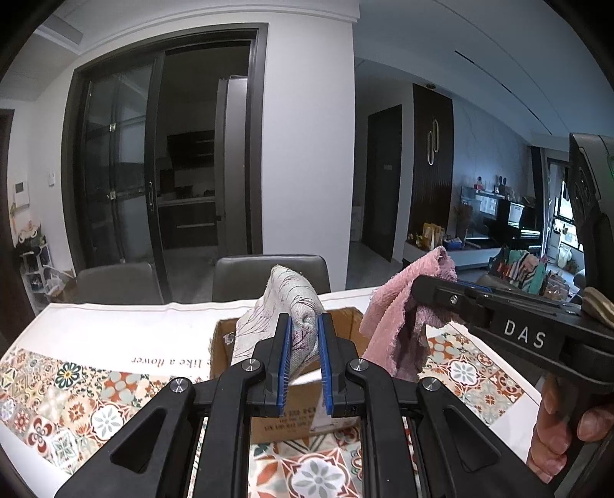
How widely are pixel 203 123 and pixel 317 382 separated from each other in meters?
3.539

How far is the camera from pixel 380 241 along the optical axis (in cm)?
322.0

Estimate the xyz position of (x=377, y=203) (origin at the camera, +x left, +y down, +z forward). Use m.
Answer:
(-1.048, -0.815, 3.219)

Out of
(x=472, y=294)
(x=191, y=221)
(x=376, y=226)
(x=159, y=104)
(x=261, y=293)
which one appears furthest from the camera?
(x=376, y=226)

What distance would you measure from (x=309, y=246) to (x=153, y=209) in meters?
1.078

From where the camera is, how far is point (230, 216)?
153.9 cm

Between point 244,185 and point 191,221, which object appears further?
point 191,221

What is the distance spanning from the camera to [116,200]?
1.210 metres

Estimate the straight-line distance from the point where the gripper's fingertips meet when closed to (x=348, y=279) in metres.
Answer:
2.380

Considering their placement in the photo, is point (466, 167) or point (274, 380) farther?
point (466, 167)

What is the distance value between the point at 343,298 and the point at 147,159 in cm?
143.8

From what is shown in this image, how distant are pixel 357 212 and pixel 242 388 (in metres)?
3.736

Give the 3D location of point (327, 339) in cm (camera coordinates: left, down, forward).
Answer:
(-1.1, 3.6, 10.3)

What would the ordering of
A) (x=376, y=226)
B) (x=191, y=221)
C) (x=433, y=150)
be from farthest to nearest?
(x=376, y=226) > (x=191, y=221) > (x=433, y=150)

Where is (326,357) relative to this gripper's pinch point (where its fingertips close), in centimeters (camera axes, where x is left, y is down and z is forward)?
(-0.9, 0.6, -3.8)

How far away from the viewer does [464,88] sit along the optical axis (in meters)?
1.768

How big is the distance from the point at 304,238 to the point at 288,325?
1401mm

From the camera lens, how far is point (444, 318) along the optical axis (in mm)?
141

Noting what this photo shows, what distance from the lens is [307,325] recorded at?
12.6cm

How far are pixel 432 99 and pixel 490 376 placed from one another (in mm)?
2905

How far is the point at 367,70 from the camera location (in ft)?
6.228

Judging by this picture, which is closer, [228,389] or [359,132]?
[228,389]

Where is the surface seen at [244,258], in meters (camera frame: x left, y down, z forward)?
(0.188, -0.008, 0.724)

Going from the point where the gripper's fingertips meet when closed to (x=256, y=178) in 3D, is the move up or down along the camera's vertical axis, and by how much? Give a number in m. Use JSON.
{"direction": "up", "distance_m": 0.517}

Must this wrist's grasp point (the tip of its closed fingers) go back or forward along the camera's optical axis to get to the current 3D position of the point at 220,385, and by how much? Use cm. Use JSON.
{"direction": "back", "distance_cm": 6.2}

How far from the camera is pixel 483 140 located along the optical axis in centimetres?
227.4

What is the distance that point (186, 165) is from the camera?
2961mm
